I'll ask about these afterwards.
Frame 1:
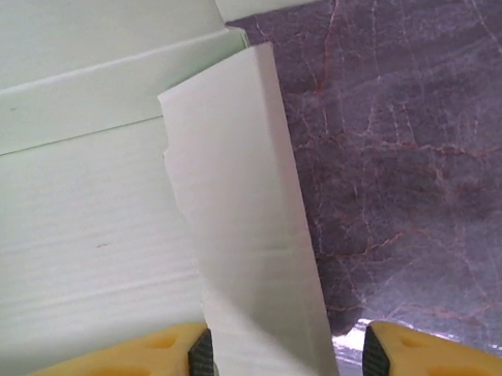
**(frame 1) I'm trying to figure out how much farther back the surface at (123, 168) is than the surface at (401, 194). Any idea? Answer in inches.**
0.8

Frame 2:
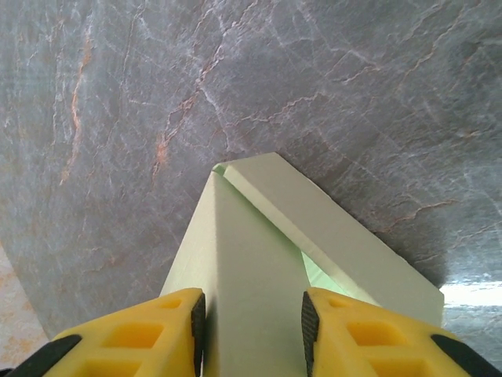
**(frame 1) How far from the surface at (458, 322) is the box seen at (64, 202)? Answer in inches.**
5.8

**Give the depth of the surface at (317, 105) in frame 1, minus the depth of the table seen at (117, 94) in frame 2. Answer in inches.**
-3.6

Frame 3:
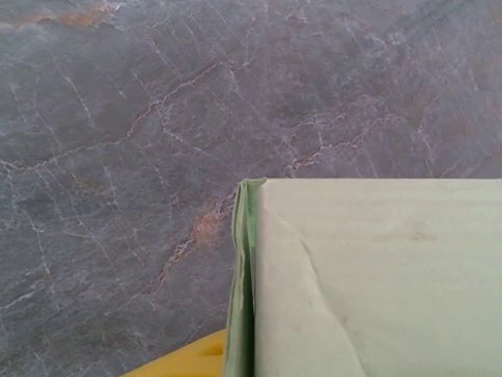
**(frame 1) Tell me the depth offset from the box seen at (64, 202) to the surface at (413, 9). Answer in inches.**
-1.6

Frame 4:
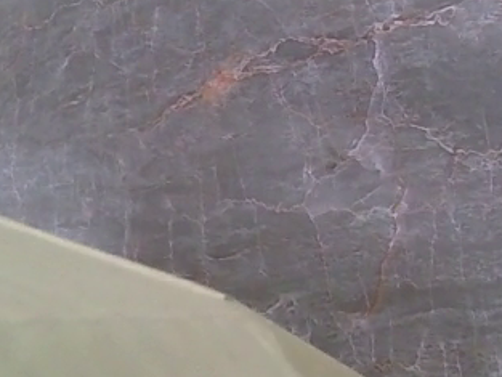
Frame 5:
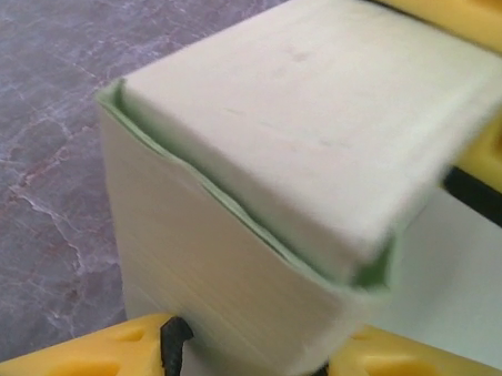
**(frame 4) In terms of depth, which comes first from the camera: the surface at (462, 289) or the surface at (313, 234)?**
surface at (462, 289)

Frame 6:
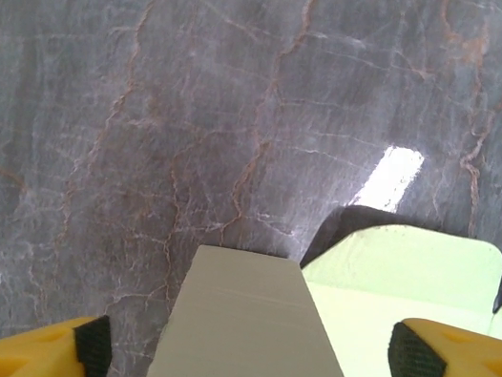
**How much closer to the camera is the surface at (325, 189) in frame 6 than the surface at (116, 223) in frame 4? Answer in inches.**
3.8

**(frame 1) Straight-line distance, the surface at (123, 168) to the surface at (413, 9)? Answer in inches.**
4.3

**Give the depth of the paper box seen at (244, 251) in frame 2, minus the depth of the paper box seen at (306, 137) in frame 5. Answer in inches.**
2.2

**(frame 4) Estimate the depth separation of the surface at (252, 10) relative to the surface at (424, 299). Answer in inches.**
2.1

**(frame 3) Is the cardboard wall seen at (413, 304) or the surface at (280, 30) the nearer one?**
cardboard wall seen at (413, 304)

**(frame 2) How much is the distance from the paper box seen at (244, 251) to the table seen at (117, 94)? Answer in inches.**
7.0

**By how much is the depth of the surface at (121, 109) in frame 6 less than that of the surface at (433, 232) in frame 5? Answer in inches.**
2.0

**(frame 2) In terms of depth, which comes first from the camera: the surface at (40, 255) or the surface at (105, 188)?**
surface at (105, 188)

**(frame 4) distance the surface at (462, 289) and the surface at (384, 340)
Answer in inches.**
1.1

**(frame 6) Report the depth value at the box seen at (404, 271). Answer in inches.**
6.2

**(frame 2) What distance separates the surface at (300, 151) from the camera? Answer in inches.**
6.0

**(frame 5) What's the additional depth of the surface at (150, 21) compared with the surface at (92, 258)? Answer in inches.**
3.5

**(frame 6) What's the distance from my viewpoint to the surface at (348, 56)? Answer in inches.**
5.8

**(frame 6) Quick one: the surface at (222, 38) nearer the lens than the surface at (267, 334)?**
nope

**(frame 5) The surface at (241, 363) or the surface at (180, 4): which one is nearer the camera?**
surface at (241, 363)

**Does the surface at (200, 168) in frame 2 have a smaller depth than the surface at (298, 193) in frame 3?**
nope

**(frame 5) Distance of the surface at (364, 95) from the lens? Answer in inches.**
2.2

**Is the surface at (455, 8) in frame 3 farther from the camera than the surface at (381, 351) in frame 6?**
yep

